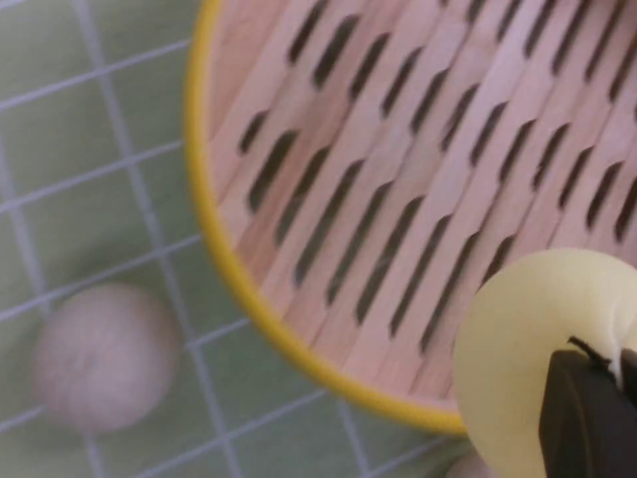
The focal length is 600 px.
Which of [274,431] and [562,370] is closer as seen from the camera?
[562,370]

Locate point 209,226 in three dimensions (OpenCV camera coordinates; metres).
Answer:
(-0.035, -0.004, 0.197)

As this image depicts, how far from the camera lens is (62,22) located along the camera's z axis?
10.50 inches

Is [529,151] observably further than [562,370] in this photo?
Yes

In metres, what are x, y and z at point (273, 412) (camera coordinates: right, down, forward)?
(-0.019, 0.073, 0.253)

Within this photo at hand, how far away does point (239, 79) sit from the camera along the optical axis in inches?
9.26

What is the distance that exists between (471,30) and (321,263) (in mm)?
118

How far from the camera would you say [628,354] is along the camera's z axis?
0.344 ft

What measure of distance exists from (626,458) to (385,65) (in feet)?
0.641

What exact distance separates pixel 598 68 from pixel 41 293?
24.9 centimetres

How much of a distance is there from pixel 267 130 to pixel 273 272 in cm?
5.6

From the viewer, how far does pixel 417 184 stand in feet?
0.784

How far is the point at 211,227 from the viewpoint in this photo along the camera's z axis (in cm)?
19.7

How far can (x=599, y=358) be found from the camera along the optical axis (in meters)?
0.103

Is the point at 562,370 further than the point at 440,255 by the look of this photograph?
No

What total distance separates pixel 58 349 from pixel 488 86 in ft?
0.646

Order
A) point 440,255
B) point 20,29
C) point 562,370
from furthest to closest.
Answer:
point 20,29 → point 440,255 → point 562,370

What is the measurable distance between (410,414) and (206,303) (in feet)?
0.346

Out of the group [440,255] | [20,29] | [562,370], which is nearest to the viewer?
[562,370]

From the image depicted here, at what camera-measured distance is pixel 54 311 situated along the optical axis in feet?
0.812

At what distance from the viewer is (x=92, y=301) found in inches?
9.56

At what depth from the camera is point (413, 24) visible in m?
0.250

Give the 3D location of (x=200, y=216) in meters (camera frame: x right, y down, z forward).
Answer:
(-0.038, -0.007, 0.198)
